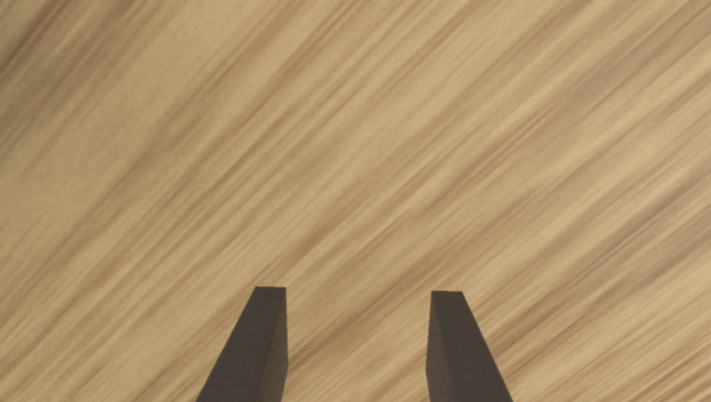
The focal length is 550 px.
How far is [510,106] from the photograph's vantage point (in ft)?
0.441

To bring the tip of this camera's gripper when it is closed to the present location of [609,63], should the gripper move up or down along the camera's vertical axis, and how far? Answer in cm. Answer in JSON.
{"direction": "up", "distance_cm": 5.2}

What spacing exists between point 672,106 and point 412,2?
0.070 metres

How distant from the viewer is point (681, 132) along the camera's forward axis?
13.8cm

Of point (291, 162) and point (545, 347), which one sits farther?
point (545, 347)

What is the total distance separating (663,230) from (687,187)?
13mm

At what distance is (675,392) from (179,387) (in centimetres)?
14.9

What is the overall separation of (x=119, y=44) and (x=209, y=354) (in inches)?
3.40

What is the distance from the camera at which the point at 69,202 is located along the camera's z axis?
0.139 m

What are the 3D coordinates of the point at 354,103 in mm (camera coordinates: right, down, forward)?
(0, -24, 133)

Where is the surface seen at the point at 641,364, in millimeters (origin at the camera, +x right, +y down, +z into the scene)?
(85, 49, 163)

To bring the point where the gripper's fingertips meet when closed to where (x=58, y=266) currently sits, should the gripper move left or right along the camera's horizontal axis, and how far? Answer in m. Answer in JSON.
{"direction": "left", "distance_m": 0.079}

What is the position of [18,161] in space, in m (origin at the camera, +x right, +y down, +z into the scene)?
(-0.083, -0.010, 0.135)

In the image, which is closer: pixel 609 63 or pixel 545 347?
pixel 609 63

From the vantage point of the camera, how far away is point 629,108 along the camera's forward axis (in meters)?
0.136

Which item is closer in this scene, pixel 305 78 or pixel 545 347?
pixel 305 78

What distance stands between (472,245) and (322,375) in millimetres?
58

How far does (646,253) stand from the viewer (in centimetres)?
15.0

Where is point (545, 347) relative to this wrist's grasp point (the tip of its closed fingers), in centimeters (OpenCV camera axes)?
(5.5, 2.3, 7.7)

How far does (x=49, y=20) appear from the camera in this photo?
12.4cm

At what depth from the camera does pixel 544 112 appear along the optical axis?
0.444 feet

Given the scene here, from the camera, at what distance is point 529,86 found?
0.436ft

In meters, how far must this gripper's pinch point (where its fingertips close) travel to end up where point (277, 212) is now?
0.065

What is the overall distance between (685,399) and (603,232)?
0.218ft

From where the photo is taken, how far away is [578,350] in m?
0.161
